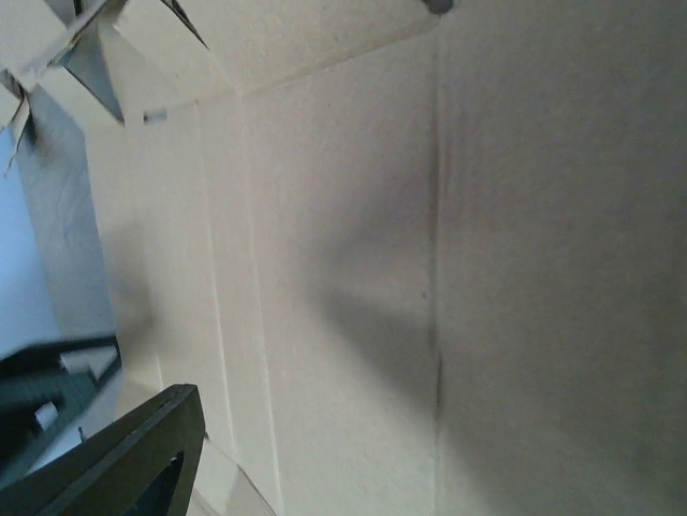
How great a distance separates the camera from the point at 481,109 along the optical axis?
0.090 m

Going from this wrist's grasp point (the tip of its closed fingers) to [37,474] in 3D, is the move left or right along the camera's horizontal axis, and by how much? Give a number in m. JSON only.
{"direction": "left", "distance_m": 0.042}

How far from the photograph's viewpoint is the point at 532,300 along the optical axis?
8.9 centimetres

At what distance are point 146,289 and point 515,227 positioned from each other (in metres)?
0.247

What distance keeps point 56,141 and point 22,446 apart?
0.283m

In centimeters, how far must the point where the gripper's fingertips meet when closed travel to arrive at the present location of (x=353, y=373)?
4.2

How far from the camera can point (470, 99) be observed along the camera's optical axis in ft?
0.298

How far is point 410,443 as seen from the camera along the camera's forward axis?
0.124 meters

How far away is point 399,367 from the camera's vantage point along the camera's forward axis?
0.121 metres

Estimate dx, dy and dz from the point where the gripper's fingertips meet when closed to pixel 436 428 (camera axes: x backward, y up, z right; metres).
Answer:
(-0.020, -0.012, 0.025)

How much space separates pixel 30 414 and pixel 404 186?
0.232 m

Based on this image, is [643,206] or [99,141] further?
[99,141]

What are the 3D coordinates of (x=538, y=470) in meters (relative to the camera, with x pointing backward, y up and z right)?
(-0.081, -0.041, 0.038)

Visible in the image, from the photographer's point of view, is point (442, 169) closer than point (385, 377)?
Yes

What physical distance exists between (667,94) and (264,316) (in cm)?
14.3

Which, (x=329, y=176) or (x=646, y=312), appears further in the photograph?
(x=329, y=176)

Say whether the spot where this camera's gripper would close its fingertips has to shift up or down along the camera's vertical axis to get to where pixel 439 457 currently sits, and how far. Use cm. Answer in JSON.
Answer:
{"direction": "down", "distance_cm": 2.1}

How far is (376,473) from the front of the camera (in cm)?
13.8

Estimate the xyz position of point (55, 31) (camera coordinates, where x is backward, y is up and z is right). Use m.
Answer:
(-0.254, 0.139, -0.176)

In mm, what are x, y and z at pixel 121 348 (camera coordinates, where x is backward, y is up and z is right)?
(-309, -67, -163)

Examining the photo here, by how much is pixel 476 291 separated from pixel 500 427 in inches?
1.29

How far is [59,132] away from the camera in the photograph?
0.364m

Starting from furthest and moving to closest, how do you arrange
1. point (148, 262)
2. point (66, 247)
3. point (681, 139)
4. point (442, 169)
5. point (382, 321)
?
point (66, 247), point (148, 262), point (382, 321), point (442, 169), point (681, 139)

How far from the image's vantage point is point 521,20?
80mm

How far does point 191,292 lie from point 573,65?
0.197 m

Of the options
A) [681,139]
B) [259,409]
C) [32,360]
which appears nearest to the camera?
[681,139]

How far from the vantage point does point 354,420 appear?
0.463ft
